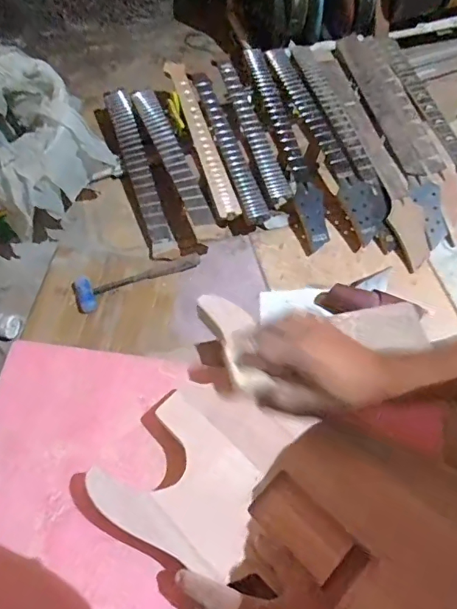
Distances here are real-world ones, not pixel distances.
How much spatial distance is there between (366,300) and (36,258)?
31.01 inches

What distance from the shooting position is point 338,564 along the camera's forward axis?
0.44m

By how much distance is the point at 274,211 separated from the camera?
1166mm

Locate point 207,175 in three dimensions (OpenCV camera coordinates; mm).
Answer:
(-54, -335, 1213)

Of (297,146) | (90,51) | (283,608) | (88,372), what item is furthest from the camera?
(90,51)

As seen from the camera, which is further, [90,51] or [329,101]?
[90,51]

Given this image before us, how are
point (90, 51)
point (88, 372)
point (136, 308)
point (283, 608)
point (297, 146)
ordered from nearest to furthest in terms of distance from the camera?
point (283, 608) < point (88, 372) < point (136, 308) < point (297, 146) < point (90, 51)

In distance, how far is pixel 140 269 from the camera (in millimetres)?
1089

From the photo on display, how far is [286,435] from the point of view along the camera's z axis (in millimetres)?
497

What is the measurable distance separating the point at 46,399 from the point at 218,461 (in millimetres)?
229

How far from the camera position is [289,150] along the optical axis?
1.21m

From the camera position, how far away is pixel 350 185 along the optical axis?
3.819 feet

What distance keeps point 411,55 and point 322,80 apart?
335 millimetres

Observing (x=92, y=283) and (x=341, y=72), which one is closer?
(x=92, y=283)

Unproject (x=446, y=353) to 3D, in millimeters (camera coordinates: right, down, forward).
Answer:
(206, 46, 446)

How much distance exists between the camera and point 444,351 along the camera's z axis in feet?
1.47

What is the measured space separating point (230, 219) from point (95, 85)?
0.80 metres

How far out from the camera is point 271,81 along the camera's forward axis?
1328mm

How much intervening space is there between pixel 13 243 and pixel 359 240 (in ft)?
2.81

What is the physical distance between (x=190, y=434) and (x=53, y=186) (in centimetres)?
70.3

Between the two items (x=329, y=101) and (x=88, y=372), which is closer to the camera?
(x=88, y=372)

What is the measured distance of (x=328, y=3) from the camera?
1291 mm

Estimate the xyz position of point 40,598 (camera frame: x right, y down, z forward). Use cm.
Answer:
(-18.9, 29.6, 46.0)
